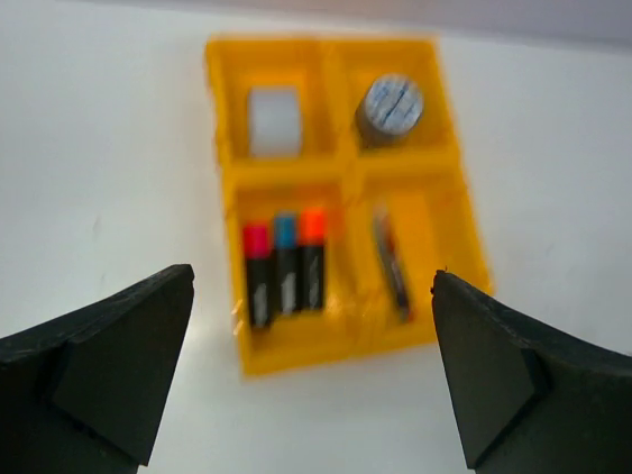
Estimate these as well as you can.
Operator: Compute the depth of pixel (x=31, y=49) in camera coordinates.
Robot: 464 millimetres.
Operator: Depth estimate for pixel (x=27, y=272), please.
Robot: 414 millimetres.
Operator: I'm trying to figure out if pixel (x=62, y=354) or pixel (x=257, y=377) is closer to the camera. Which?
Robot: Pixel (x=62, y=354).
